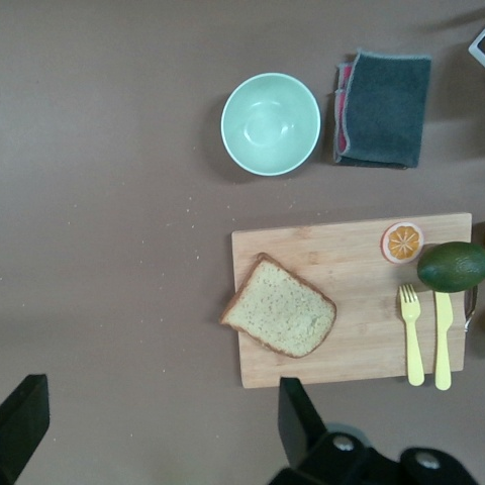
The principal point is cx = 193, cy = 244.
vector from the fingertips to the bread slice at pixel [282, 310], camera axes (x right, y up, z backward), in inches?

5.3, -1.3, -14.9

